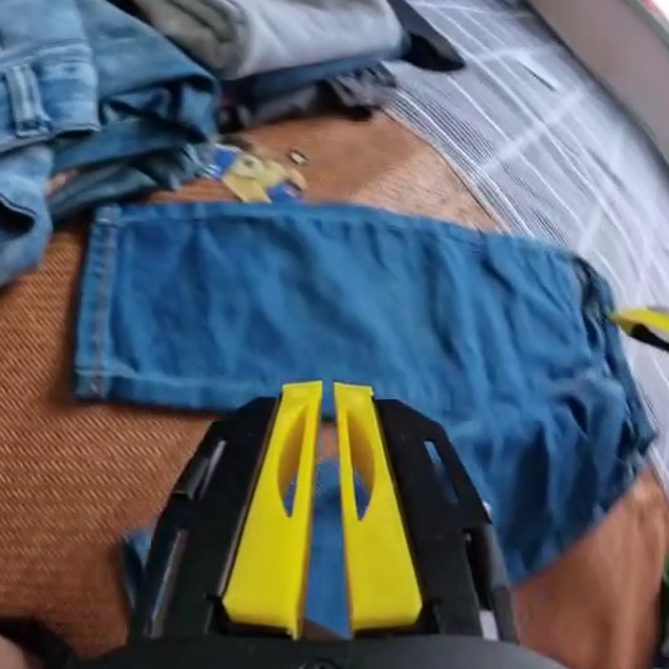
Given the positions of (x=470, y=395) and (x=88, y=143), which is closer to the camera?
(x=88, y=143)

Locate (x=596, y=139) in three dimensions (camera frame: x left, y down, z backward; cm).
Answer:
(-147.6, -116.2, -170.3)

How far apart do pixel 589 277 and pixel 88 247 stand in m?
1.211

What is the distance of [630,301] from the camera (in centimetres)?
119.8

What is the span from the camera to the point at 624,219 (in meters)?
1.443

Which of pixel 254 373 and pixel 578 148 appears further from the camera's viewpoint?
pixel 578 148

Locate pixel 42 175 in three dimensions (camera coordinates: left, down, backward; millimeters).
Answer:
(327, -194, -332)

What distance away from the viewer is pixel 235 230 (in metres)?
0.573

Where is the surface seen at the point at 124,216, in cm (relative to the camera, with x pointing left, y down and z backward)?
(31.6, -18.8, -51.0)

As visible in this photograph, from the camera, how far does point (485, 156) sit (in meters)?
0.993

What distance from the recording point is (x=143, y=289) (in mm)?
486

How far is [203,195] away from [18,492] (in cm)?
52.7

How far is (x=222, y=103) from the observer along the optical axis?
627mm

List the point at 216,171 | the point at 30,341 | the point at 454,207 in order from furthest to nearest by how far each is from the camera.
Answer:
the point at 454,207 → the point at 216,171 → the point at 30,341

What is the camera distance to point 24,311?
412 mm

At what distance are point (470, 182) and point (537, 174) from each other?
0.437m

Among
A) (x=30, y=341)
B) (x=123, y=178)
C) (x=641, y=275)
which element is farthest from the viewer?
(x=641, y=275)

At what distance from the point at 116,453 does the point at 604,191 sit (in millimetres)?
2017

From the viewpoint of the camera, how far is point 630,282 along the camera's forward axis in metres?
1.251

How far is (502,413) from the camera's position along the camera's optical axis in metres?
0.656

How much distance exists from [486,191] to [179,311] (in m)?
0.831

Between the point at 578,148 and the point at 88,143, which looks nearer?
the point at 88,143

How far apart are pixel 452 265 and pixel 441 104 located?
0.622m
